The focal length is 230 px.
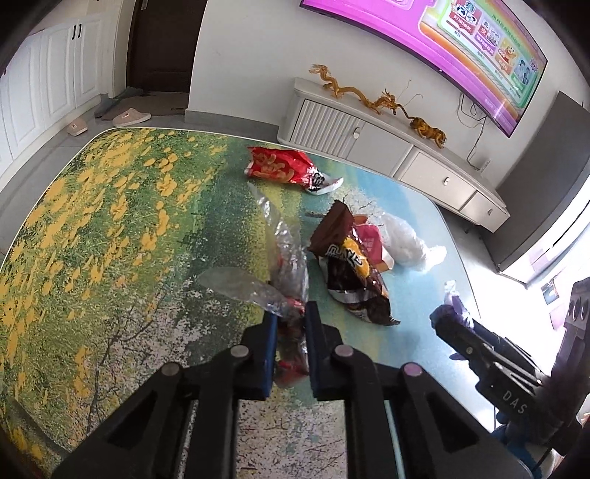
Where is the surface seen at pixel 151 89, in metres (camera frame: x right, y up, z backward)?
(-1.260, 1.418, -1.353)

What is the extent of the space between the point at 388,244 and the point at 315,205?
0.09 metres

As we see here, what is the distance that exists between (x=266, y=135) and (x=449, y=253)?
4.028 feet

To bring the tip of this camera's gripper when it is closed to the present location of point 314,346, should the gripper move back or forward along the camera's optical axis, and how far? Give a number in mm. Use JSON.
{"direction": "back", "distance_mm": 49}

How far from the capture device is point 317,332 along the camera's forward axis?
0.294 ft

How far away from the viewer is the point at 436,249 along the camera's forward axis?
22.7cm

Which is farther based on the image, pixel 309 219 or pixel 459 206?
pixel 459 206

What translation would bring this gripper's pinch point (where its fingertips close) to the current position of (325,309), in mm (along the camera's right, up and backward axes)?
(26, -13, -40)

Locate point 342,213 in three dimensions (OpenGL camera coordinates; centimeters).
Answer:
(3.9, 2.7, -16.9)

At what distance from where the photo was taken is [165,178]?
20.3cm

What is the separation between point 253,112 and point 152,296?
50.64 inches

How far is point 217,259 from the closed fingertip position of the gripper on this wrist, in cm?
7.4

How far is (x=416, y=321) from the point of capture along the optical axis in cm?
18.7

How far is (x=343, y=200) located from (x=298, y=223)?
0.08 m

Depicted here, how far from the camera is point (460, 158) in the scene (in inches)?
46.61

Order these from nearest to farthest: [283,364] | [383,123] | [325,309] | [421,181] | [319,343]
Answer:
[319,343]
[283,364]
[325,309]
[383,123]
[421,181]

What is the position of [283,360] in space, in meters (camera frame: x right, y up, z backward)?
(-0.004, -0.056, -0.104)

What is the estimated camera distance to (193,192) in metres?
0.20

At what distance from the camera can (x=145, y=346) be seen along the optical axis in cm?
11.5

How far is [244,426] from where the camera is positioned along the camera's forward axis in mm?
105

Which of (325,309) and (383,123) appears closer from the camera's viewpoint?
(325,309)

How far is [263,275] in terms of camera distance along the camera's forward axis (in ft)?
0.57

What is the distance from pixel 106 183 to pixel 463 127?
1.74 metres

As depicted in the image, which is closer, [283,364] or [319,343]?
[319,343]

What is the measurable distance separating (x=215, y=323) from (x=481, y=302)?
148.5 centimetres

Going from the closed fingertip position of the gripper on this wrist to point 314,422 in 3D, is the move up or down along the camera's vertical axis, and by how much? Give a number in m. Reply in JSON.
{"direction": "down", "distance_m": 0.080}

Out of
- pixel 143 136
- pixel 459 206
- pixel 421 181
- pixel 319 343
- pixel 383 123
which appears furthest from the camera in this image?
pixel 459 206
